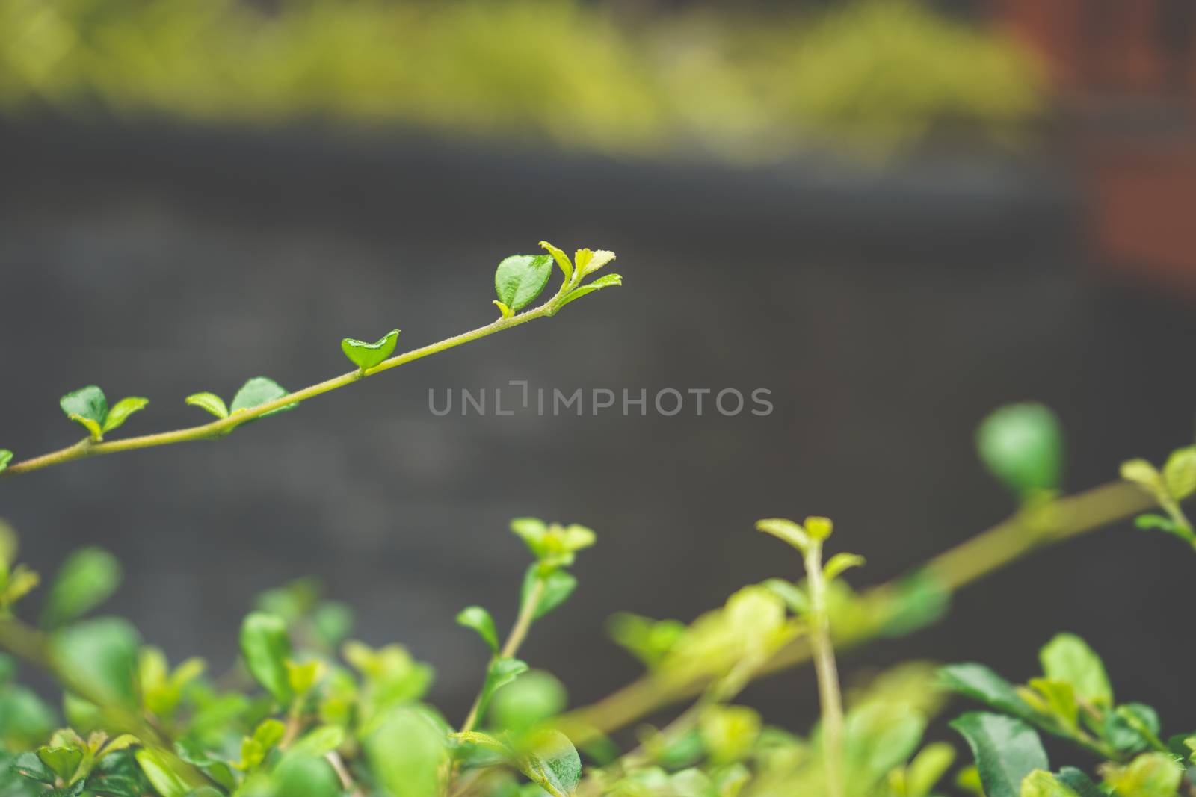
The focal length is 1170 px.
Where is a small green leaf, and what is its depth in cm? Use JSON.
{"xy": [984, 689], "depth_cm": 24.9}
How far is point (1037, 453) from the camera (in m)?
0.30
